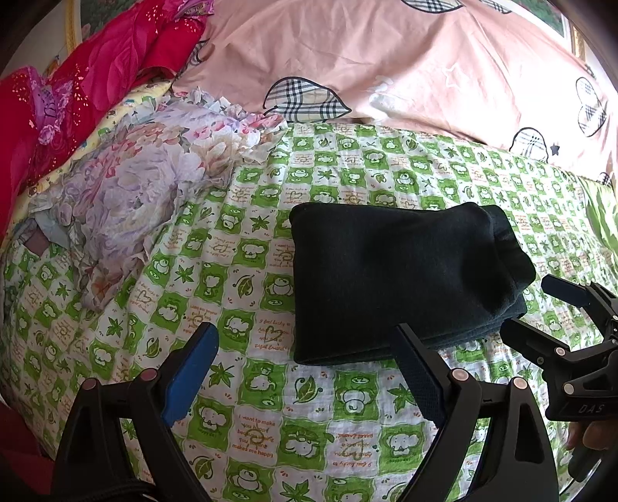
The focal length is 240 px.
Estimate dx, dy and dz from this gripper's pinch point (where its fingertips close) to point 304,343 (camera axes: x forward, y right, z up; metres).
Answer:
(0.033, 0.001, -0.026)

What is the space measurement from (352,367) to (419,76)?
46.2 centimetres

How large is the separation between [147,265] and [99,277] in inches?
3.29

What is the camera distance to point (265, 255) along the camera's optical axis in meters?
0.27

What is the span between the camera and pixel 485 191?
1.017 feet

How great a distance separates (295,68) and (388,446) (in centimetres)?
54.5

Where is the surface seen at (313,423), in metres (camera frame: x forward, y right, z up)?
(0.157, 0.008, -0.130)

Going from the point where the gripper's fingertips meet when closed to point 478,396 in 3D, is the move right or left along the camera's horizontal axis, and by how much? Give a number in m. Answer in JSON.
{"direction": "right", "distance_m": 0.058}

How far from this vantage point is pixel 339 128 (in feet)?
1.32

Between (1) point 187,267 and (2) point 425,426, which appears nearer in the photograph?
(2) point 425,426

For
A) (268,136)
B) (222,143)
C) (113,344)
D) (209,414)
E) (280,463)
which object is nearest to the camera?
(280,463)

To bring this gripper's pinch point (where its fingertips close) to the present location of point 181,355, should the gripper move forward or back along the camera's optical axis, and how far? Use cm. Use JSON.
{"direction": "back", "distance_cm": 4.9}

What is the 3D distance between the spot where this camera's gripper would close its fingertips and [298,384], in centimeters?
8.6

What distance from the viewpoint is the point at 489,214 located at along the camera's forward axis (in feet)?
0.63

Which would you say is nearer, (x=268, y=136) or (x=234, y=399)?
(x=234, y=399)

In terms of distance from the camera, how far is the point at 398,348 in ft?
0.34

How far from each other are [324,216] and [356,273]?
0.07m

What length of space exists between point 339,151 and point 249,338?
324 mm

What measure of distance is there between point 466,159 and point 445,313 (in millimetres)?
342

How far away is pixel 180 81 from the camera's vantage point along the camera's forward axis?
1.216 ft

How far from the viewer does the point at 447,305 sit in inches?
6.60

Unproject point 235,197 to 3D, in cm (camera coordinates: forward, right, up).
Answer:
(32.2, -9.8, 8.8)

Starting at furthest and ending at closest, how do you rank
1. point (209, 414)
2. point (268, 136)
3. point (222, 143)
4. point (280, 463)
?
point (268, 136)
point (222, 143)
point (209, 414)
point (280, 463)

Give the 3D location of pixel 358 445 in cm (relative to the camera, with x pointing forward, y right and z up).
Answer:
(14.2, 4.3, -14.5)

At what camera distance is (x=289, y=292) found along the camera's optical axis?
23.8 centimetres

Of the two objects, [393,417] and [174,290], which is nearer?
[393,417]

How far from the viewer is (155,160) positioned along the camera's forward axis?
28.3cm
